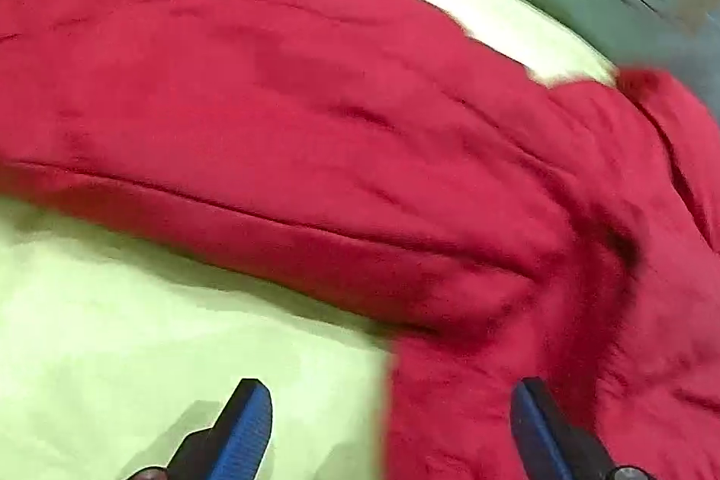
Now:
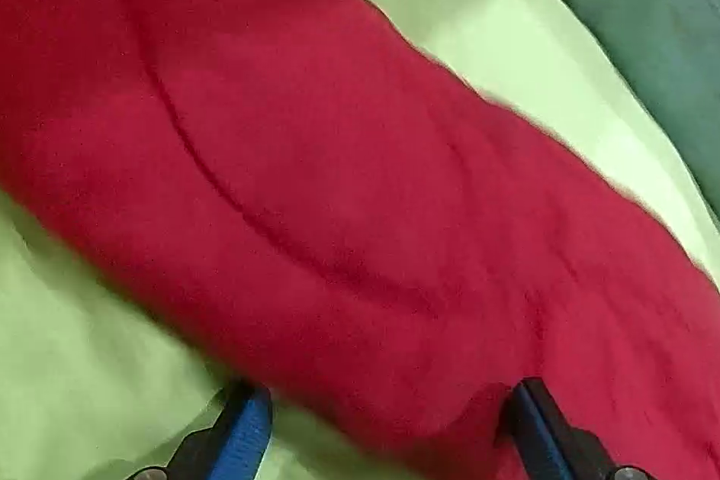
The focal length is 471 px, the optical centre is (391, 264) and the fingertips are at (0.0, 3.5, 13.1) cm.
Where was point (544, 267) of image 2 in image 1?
[87, 6]
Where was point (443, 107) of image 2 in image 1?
out of view
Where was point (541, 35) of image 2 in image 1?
out of view
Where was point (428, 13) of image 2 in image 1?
out of view
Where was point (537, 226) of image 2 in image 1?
out of view
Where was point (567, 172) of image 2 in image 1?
out of view
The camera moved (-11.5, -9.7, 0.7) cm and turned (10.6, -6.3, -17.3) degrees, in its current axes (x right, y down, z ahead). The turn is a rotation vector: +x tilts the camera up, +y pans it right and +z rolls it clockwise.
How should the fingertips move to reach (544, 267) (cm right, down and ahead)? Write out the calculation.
In image 1: (87, 6)
Lens distortion: too large to triangulate
Estimated depth ≈ 14.4 cm
Right of the camera = (x − centre x) × depth ÷ focal length = (544 − 391) × 14.4 ÷ 471 = 4.7 cm
Down from the camera = (y − centre y) × depth ÷ focal length = (267 − 264) × 14.4 ÷ 471 = 0.1 cm
Offset = (right, down, depth) − fingertips = (4.7, 0.1, 14.4) − (0.0, 3.5, 13.1) = (4.7, -3.4, 1.3) cm
Between the fingers? no
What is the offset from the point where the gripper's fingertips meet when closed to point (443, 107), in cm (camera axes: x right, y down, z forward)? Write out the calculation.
In image 1: out of view, so can't triangulate
Estimated depth ≈ 14.9 cm
Right of the camera ≈ 1.7 cm
Down from the camera ≈ -5.2 cm
Offset = (right, down, depth) − fingertips = (1.7, -5.2, 14.9) − (0.0, 3.5, 13.1) = (1.7, -8.7, 1.8) cm
Between the fingers? no
